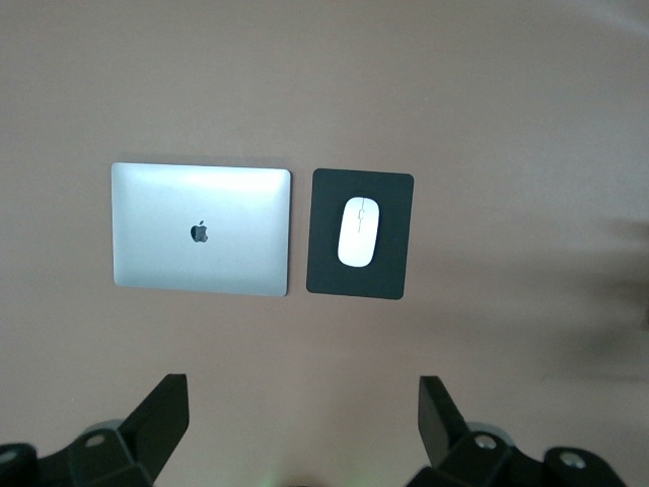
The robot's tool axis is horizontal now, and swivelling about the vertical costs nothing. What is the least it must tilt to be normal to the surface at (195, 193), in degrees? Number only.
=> 89
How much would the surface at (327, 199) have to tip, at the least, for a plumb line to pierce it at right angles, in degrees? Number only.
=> 0
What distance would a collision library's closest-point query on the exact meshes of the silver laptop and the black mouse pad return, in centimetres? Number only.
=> 3.3
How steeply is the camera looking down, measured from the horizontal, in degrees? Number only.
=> 82
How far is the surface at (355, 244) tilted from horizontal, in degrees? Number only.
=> 3
